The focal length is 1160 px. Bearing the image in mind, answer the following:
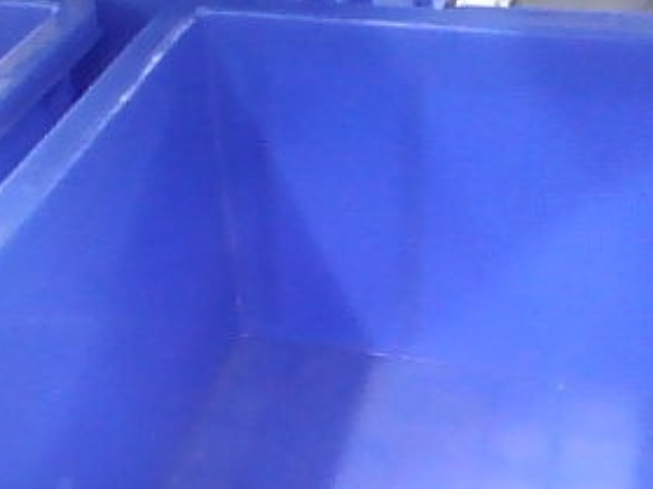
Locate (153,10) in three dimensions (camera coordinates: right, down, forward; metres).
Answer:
(-0.075, -0.101, 0.500)

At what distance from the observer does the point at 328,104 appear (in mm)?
480

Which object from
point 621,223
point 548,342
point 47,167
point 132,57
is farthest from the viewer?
point 548,342

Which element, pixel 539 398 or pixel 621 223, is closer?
pixel 621 223

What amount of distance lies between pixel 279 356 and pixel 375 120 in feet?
0.424

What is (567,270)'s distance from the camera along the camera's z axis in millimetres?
493

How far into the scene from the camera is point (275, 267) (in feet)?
1.745

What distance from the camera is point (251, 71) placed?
0.480 metres

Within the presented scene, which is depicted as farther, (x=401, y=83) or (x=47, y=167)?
(x=401, y=83)

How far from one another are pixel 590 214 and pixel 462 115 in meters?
0.066

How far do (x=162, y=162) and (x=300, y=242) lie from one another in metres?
0.096

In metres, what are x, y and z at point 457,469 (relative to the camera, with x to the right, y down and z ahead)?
(0.054, 0.093, 0.482)

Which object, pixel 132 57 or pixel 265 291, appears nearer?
pixel 132 57

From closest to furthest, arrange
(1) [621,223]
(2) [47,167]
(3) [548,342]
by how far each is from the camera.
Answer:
1. (2) [47,167]
2. (1) [621,223]
3. (3) [548,342]

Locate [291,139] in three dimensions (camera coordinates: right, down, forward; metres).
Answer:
(-0.015, -0.045, 0.493)

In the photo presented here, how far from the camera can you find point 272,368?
537mm

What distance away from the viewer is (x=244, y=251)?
529 millimetres

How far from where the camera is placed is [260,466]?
48.5 cm

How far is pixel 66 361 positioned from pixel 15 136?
106 millimetres

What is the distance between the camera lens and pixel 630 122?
45.1 cm

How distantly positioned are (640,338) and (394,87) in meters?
0.150

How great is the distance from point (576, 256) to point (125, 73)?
20.0 cm

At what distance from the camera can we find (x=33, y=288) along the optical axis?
1.172ft
